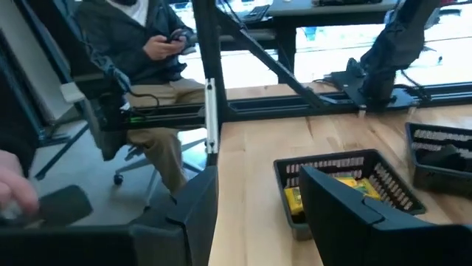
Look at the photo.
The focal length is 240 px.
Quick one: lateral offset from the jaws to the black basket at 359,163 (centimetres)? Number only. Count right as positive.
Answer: +16.5
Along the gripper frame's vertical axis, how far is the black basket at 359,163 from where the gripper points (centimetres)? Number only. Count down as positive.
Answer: +11.2
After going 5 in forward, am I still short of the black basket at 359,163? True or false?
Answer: true
